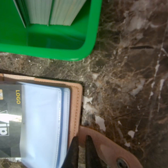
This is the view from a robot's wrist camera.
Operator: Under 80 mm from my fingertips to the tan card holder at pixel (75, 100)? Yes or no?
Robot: Yes
